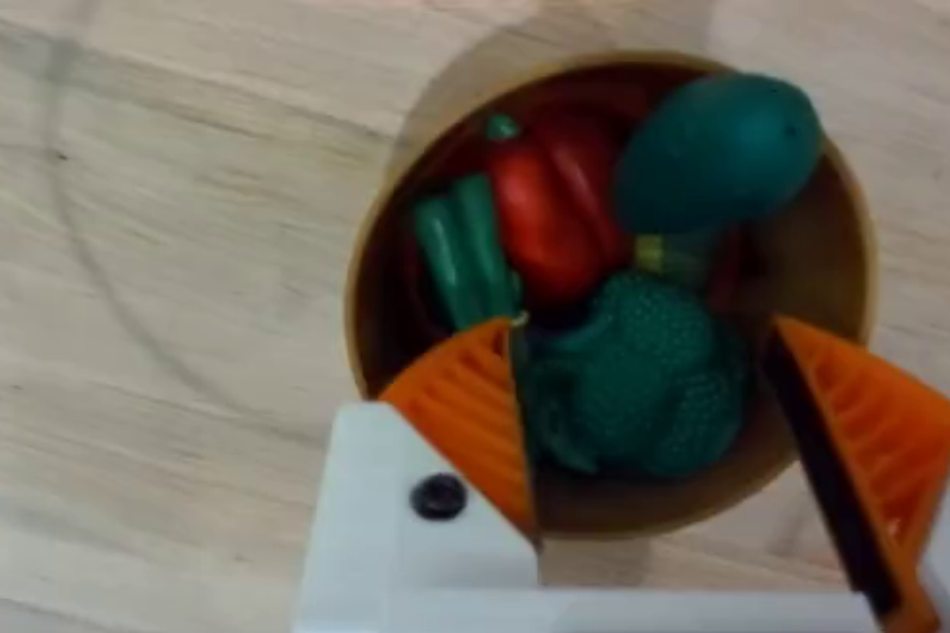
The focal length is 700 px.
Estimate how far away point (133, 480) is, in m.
0.311
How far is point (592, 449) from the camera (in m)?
0.196
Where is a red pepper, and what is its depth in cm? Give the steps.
Location: (567, 242)
Edges: (546, 116), (572, 302)
Apparent span = √((572 − 546)² + (302 − 116)²) = 188 px
Real span ≈ 5.3 cm
Depth = focal length × real span ÷ apparent span = 700 × 5.3 ÷ 188 = 19.7 cm
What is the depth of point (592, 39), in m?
0.245
